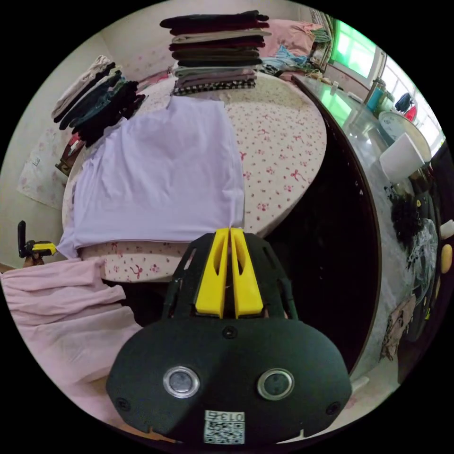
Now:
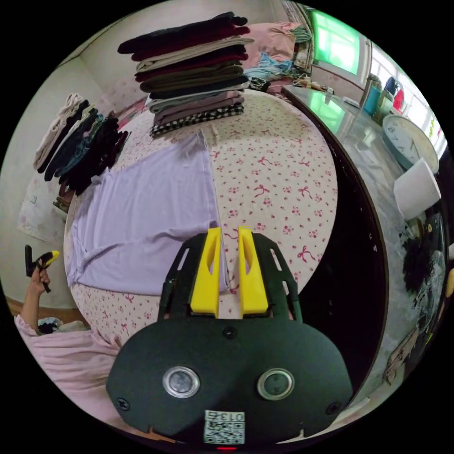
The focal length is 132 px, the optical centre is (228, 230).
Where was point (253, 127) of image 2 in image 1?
[261, 97]
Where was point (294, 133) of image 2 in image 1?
[295, 105]
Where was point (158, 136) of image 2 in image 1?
[177, 97]
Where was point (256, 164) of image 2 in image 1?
[260, 118]
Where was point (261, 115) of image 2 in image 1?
[269, 91]
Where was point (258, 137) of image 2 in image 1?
[264, 103]
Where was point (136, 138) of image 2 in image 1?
[154, 99]
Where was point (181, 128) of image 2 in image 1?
[199, 93]
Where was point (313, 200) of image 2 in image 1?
[304, 144]
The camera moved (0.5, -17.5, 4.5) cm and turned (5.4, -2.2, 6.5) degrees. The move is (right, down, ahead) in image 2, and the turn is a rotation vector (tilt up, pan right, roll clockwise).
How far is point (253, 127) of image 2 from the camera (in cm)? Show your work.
Same point in image 1: (261, 97)
Lens distortion: too large to triangulate
Depth ≈ 38.9 cm
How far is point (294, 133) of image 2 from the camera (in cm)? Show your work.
Same point in image 1: (295, 105)
Lens distortion: too large to triangulate
Depth ≈ 35.7 cm
